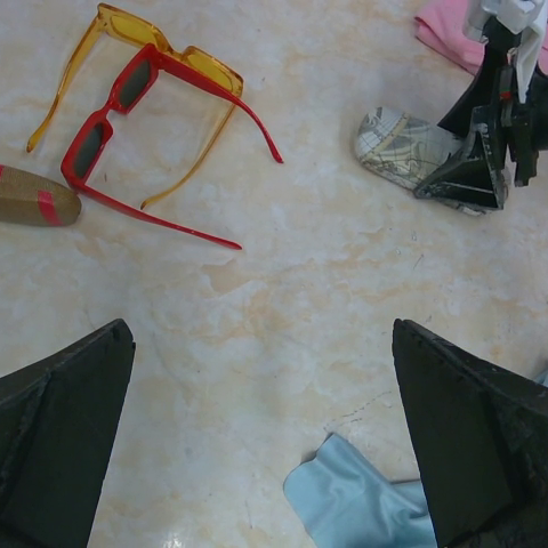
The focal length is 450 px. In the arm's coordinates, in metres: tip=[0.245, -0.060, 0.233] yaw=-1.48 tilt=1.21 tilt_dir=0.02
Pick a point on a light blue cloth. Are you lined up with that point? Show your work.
Light blue cloth: at (347, 505)
Going straight down, the gripper lands at: (213, 387)
Error right in the image: about 0.107 m
Error up in the image: about -0.088 m
Image right, in the arm's axes = (cos(yaw), sin(yaw)) = (cos(-1.48), sin(-1.48)) = (0.091, -0.996)
Image up, in the arm's axes = (-sin(yaw), cos(yaw)) = (0.996, 0.091)
Move = error right * image right + error up * image up = 0.107 * (0.091, -0.996) + (-0.088) * (0.996, 0.091) = (-0.078, -0.115) m
Target = tip + move = (0.245, -0.060) + (-0.078, -0.115) = (0.167, -0.175) m
Distance to move = sqrt((-0.078)^2 + (-0.115)^2) = 0.139 m
Lined up (within 0.02 m)? 0.139 >= 0.02, so no
